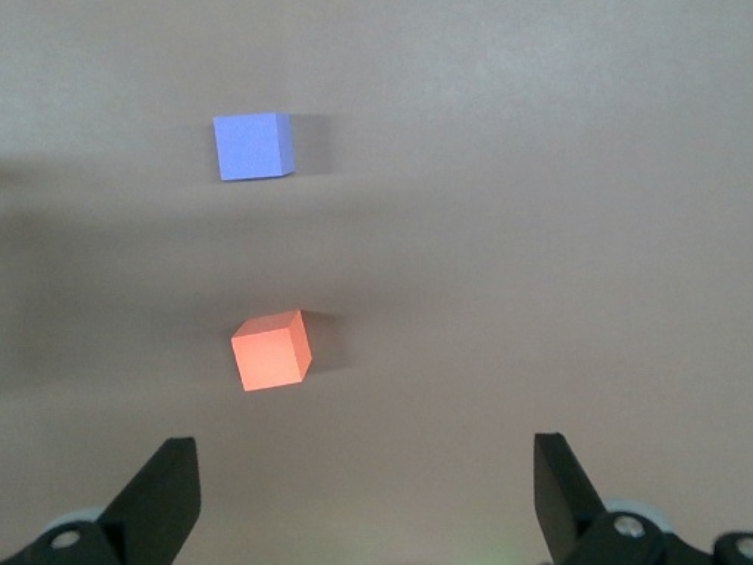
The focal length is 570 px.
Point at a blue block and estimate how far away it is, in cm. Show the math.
Position in the image: (255, 142)
Opposite edges: (252, 115), (256, 177)
Apparent size = sqrt((256 - 252)**2 + (177 - 115)**2) = 62 px
Actual size ~ 5.7 cm
Depth = focal length * actual size / apparent size = 570 * 5.7 / 62 = 52.4 cm
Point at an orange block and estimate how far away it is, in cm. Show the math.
Position in the image: (271, 344)
Opposite edges: (236, 358), (308, 344)
Apparent size = sqrt((308 - 236)**2 + (358 - 344)**2) = 73 px
Actual size ~ 7.7 cm
Depth = focal length * actual size / apparent size = 570 * 7.7 / 73 = 60.1 cm
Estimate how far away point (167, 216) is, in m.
0.62
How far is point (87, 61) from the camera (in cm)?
58.2
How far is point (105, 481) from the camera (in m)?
0.69
